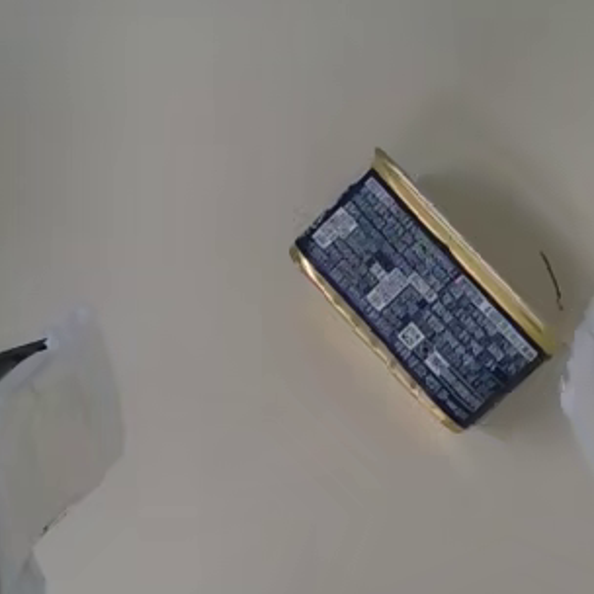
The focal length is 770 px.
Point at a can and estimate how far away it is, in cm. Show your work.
Pixel: (415, 292)
Edge pixels: (334, 203), (508, 391)
Span in the image = sqrt((508 - 334)^2 + (391 - 203)^2) = 256 px
Actual span: about 9.3 cm
Depth = focal length * actual span / span in the image = 770 * 9.3 / 256 = 28.0 cm
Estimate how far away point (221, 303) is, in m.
0.340
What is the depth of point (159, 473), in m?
0.341
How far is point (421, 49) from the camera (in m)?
0.331
